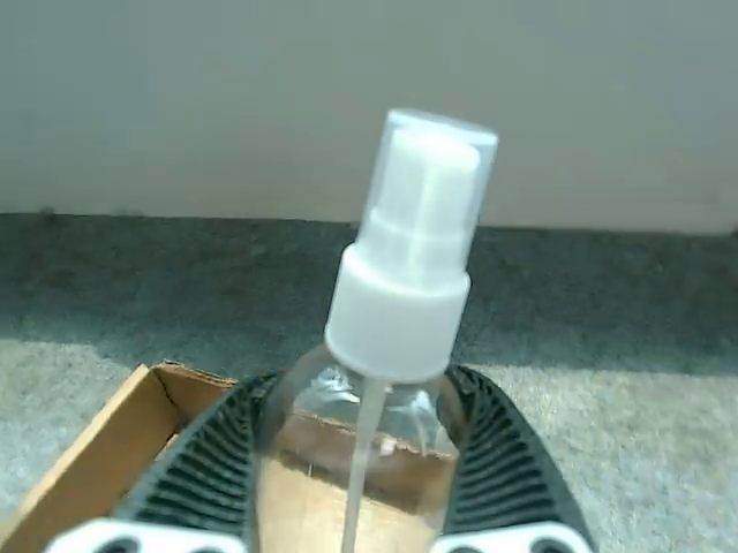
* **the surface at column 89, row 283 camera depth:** 0.318 m
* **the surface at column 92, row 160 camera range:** 0.337 m
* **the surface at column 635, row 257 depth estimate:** 0.329 m
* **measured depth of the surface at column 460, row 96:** 0.292 m
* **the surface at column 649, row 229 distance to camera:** 0.346 m
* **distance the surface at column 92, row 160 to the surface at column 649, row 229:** 0.367 m
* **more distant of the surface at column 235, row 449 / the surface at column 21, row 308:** The surface at column 21, row 308
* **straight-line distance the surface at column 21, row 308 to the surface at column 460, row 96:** 0.281 m
